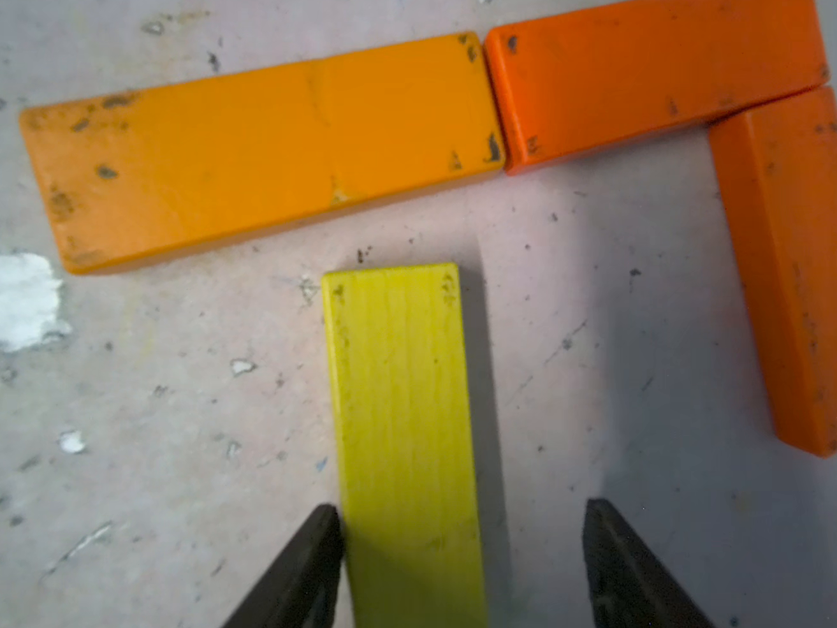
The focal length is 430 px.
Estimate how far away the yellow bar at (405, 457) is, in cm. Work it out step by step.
Physical span ≈ 2.8 cm
Opposite edges: (338, 463), (473, 452)
Apparent span = √((473 - 338)² + (463 - 452)²) = 135 px
Distance = focal length × physical span / apparent span = 430 × 2.8 / 135 = 8.9 cm
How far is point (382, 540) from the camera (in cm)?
8.8
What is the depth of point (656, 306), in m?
0.12
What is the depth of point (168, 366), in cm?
9.5
